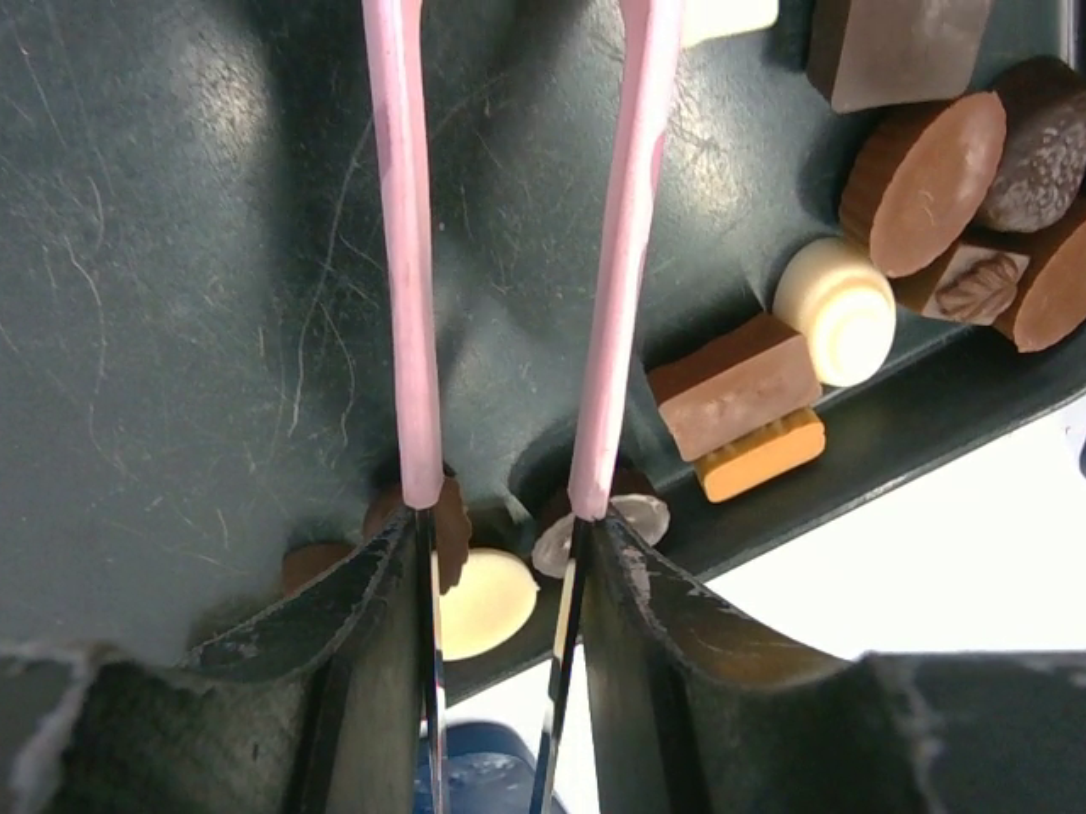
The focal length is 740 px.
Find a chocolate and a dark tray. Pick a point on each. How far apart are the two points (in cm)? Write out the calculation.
Chocolate: pixel (1046, 94), depth ≈ 14.5 cm
Dark tray: pixel (92, 416), depth ≈ 15.8 cm
Gap across the image ≈ 20.8 cm
Depth gap = 15.8 - 14.5 = 1.3 cm
Distance = √(gap across the image² + depth gap²) = √(20.8² + 1.3²) = 20.8 cm
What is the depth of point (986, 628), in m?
0.287
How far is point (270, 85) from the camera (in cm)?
12.7
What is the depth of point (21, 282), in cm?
13.9
